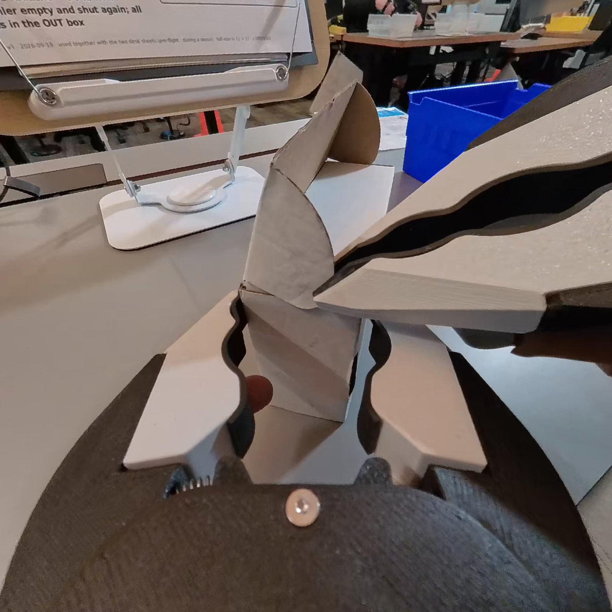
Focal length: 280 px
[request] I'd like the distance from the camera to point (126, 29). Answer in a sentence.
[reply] From where the picture was taken, point (126, 29) is about 224 mm away.
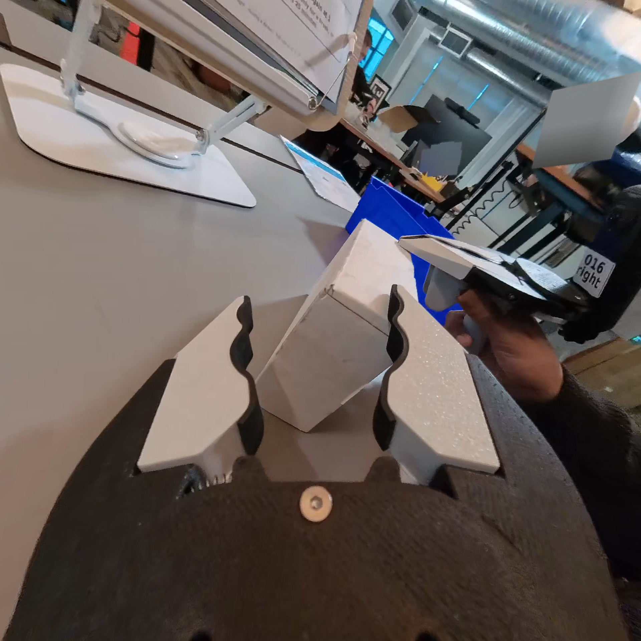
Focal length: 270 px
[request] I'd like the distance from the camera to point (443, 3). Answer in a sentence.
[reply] From where the picture was taken, point (443, 3) is about 4660 mm away.
